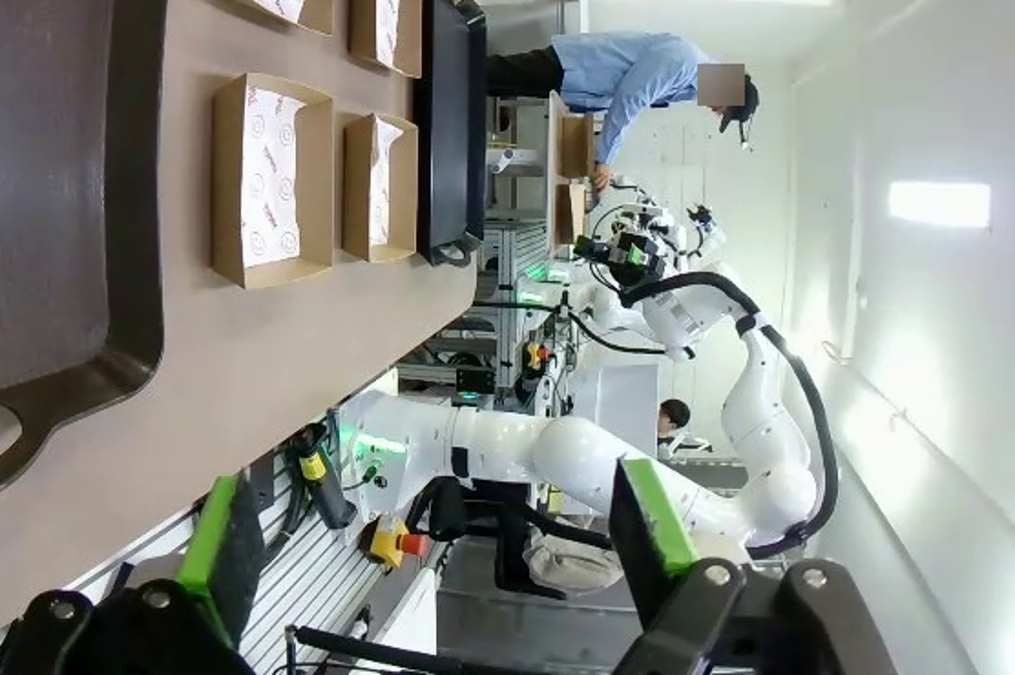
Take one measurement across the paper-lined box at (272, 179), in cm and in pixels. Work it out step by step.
Physical span ≈ 15.7 cm
Edges: (272, 77), (272, 285)
Span in the image = 285 - 77 = 208 px
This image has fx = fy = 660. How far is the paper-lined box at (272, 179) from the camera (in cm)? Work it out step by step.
Depth = focal length · physical span / span in the image = 660 · 15.7 / 208 = 49.8 cm
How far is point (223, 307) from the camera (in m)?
0.449
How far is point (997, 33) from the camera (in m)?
2.029
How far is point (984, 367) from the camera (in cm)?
218.8
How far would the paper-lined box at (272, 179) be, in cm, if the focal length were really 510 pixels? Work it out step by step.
Depth = focal length · physical span / span in the image = 510 · 15.7 / 208 = 38.5 cm
